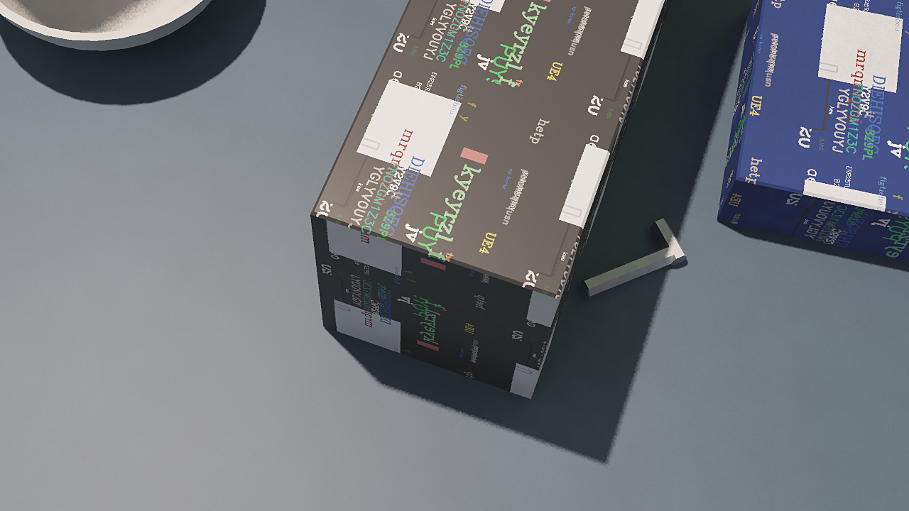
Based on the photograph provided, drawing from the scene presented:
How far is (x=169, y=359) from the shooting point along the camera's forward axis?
1.380 ft

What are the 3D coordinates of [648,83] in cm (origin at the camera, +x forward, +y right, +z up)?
(47.3, 6.7, 6.0)

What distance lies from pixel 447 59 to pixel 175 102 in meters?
0.123

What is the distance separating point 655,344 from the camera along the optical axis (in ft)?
1.410

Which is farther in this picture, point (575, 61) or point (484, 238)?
point (575, 61)

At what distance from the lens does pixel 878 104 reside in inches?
17.25

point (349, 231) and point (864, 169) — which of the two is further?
point (864, 169)

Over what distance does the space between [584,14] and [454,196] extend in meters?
0.071

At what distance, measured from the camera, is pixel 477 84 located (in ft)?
1.238

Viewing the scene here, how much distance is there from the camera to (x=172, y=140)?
45.5 cm

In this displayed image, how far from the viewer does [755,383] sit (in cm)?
42.5

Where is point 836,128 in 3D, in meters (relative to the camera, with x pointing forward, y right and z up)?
(0.434, 0.122, 0.041)

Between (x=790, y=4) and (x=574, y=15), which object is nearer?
(x=574, y=15)

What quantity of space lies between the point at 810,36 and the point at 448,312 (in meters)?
0.163

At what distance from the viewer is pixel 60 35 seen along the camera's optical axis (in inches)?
17.12

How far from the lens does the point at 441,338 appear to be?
1.318ft

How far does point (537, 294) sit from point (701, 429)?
9.6 centimetres

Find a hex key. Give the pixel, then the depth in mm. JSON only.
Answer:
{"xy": [640, 263], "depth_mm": 436}
